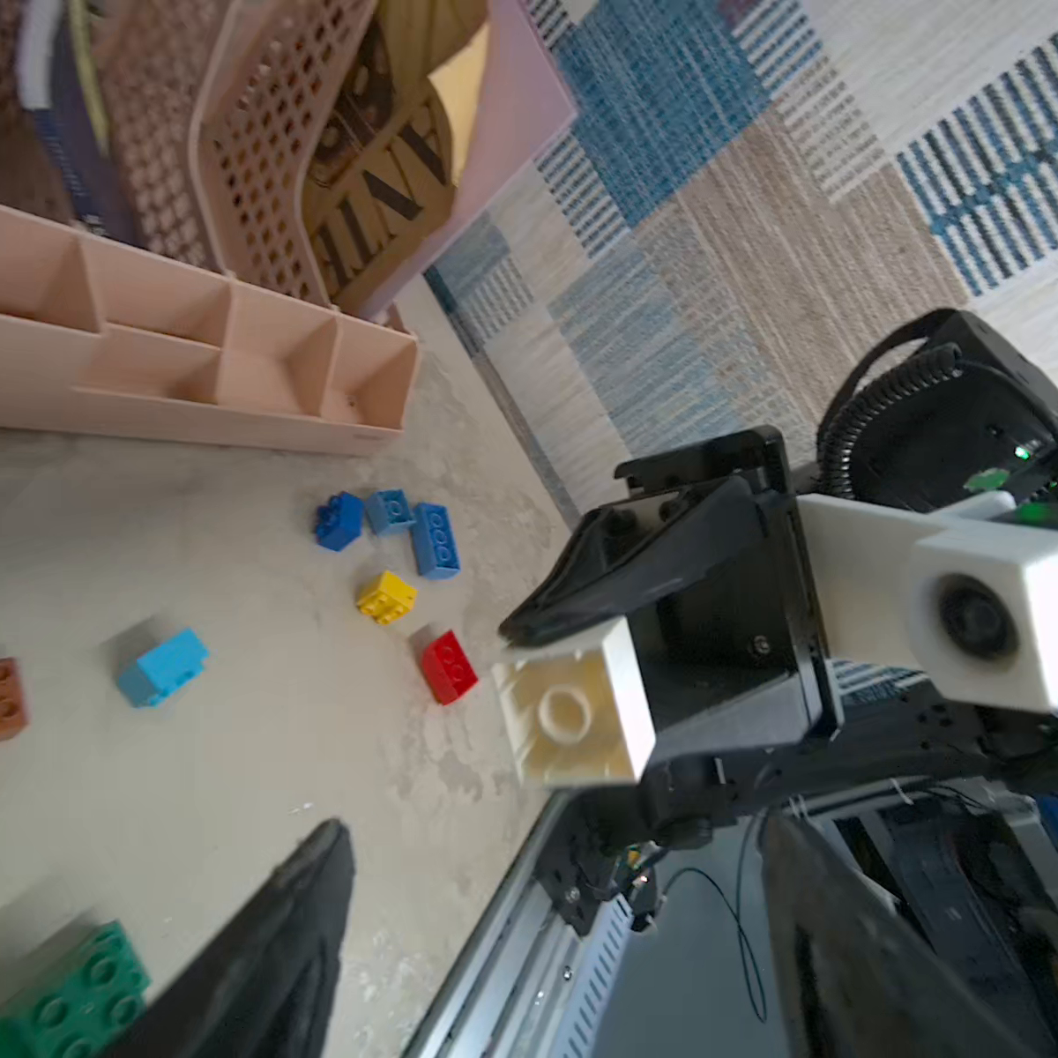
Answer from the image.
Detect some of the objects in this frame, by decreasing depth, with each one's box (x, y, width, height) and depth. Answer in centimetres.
blue toy brick: [412, 503, 49, 77]; 52.0 cm
blue toy brick: [365, 489, 49, 47]; 50.1 cm
red toy brick: [421, 631, 56, 74]; 47.2 cm
yellow toy brick: [357, 571, 60, 54]; 45.1 cm
blue toy brick: [314, 491, 51, 61]; 44.4 cm
blue toy brick: [117, 630, 91, 77]; 30.7 cm

